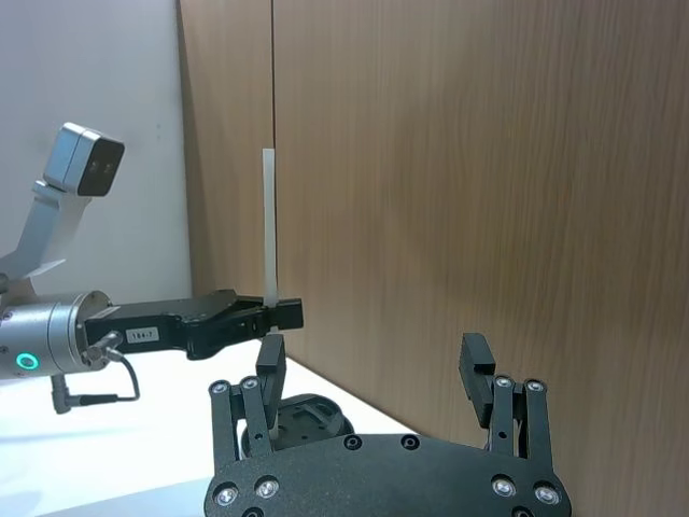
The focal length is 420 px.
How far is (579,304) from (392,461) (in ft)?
0.949

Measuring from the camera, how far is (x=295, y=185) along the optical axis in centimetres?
61.5

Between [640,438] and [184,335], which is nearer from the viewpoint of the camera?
[184,335]

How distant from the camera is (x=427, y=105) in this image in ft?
1.401

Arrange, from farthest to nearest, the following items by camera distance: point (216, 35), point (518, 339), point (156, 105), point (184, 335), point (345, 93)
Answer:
point (156, 105)
point (216, 35)
point (345, 93)
point (518, 339)
point (184, 335)

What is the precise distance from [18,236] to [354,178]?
2.008 ft

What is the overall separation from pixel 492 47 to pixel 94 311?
1.263ft

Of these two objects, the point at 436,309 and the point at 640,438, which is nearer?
the point at 640,438

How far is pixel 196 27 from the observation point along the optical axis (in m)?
0.774

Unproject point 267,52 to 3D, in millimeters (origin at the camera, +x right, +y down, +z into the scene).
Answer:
(-116, -304, 619)

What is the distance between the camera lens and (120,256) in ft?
2.753

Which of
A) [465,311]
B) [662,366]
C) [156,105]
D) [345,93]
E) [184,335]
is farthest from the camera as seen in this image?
[156,105]

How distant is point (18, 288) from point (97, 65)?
62.7cm

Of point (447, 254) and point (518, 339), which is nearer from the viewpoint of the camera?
point (518, 339)

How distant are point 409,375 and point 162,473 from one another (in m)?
0.281

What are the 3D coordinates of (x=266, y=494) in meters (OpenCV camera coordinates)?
(-0.020, 0.059, 0.104)

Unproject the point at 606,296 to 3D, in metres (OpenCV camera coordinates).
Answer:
(0.202, 0.029, 0.326)

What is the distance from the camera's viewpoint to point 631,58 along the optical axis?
0.965 feet

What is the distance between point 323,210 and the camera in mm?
576

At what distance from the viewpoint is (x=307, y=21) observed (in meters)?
0.545

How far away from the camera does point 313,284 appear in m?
0.616

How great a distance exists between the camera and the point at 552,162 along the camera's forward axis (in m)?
0.343

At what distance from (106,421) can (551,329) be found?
51.0cm
